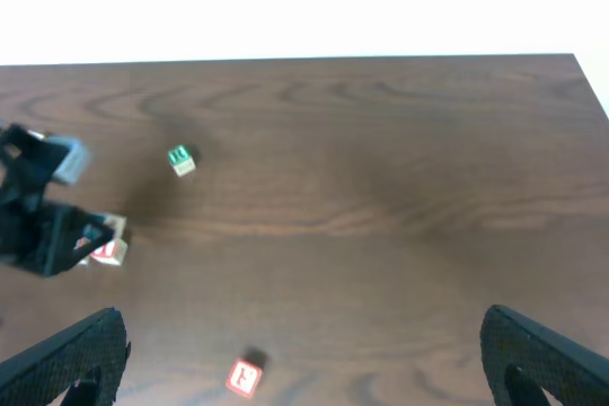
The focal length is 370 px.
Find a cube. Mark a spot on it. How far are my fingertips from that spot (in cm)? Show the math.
Where the fingertips would meet: pixel (296, 335), depth ≈ 9.5 cm
Cube: pixel (245, 377), depth ≈ 41.3 cm
Forward = object depth - fingertip depth = 41.3 - 9.5 = 31.8 cm
Right of the fingertips ≈ -5.9 cm
Down from the fingertips ≈ 16.4 cm
Distance = √(forward² + right² + down²) = √(31.8² + (-5.9)² + 16.4²) = 36.3 cm
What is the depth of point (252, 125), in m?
0.605
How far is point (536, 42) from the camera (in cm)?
67.6
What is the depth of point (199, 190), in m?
0.551
